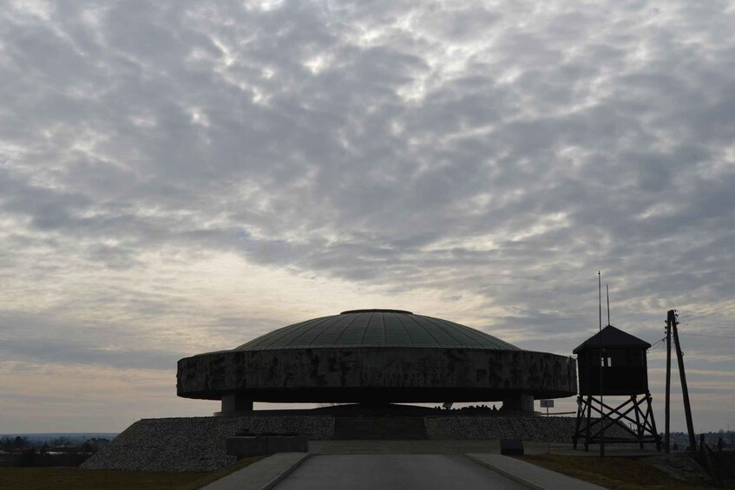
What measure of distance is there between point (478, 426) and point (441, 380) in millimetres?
6557

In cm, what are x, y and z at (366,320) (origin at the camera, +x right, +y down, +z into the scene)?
(-6, 565, 6262)

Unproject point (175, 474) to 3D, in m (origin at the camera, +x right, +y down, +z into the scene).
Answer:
(-9.55, 11.45, 41.69)

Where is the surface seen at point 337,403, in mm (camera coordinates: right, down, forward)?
(-2341, 12238, 64500)

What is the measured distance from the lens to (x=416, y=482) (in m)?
20.8

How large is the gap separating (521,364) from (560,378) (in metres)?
4.83

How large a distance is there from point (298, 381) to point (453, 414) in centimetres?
1026

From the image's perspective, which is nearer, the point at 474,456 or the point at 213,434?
the point at 474,456

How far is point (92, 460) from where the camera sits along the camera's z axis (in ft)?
165

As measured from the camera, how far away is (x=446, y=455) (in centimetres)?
3203

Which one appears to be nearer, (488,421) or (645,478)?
(645,478)

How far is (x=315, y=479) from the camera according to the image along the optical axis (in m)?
22.1

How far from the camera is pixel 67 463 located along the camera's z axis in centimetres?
6956

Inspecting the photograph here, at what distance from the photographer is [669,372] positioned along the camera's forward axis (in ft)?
138

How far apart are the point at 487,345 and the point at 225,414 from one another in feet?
63.6

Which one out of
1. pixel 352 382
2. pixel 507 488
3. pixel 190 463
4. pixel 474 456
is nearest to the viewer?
pixel 507 488

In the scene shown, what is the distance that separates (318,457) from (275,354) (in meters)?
24.2

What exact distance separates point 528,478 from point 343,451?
14.7 m

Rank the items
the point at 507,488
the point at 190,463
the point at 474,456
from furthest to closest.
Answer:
the point at 190,463, the point at 474,456, the point at 507,488

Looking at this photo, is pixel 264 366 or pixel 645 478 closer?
pixel 645 478

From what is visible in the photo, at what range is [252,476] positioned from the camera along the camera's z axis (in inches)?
903

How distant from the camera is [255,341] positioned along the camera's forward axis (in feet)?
214

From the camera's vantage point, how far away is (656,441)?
129 feet
